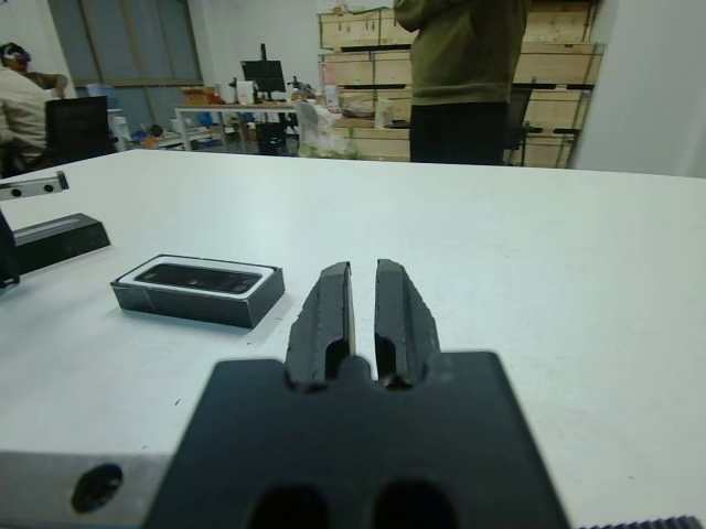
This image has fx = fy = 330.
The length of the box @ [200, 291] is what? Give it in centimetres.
around 11.3 cm
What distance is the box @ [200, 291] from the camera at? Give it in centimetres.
around 21.8 cm
